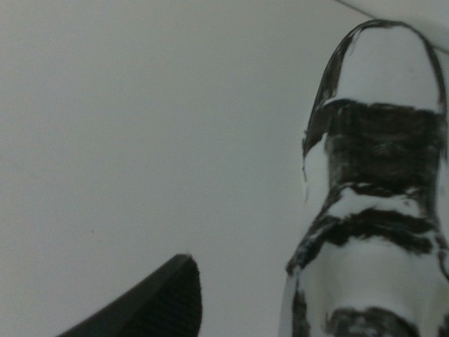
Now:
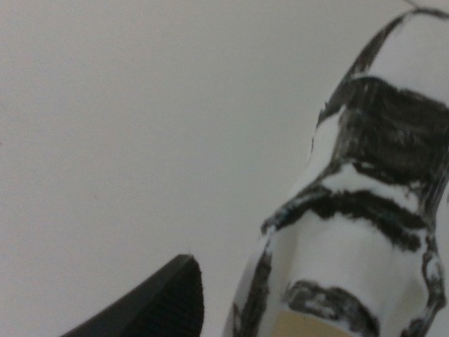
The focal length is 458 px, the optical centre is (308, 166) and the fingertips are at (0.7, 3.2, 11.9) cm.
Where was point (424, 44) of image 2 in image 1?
[379, 56]
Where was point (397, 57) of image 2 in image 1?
[359, 75]
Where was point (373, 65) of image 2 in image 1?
[339, 88]
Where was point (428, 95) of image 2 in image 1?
[396, 103]
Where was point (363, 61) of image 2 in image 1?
[328, 86]
